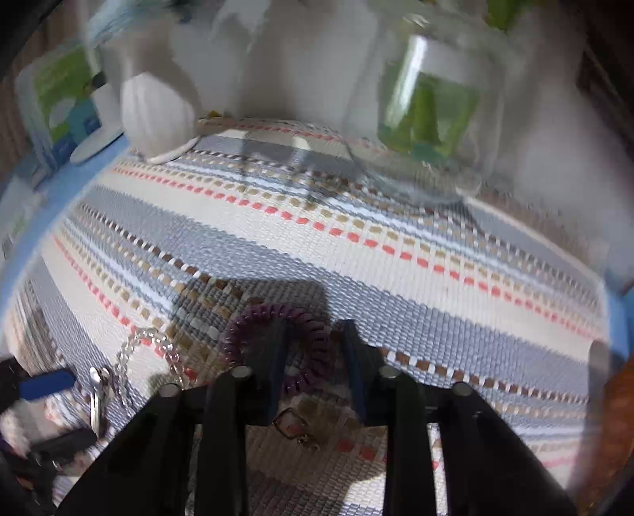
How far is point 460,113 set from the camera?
0.12 m

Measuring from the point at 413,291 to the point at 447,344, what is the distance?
0.04m

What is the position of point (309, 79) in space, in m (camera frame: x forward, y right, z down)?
(0.220, -0.008, -0.209)

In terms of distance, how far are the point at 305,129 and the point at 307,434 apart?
28.7 cm

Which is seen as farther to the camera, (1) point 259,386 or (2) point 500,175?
(2) point 500,175

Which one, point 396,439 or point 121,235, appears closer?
point 396,439

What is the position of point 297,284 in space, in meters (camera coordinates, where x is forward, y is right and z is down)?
(0.146, -0.011, 0.012)

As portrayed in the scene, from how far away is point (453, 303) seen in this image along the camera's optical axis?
141mm

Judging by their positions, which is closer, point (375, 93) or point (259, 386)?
point (259, 386)

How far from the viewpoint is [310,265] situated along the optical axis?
0.504 ft

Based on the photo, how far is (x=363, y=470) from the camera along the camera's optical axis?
0.288ft

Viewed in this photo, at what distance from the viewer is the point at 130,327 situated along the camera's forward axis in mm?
123

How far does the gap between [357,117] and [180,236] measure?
0.549 feet

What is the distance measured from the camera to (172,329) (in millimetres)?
126

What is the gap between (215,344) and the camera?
0.12 m

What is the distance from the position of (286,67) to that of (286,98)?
0.04 metres

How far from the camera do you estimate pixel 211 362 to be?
4.62 inches
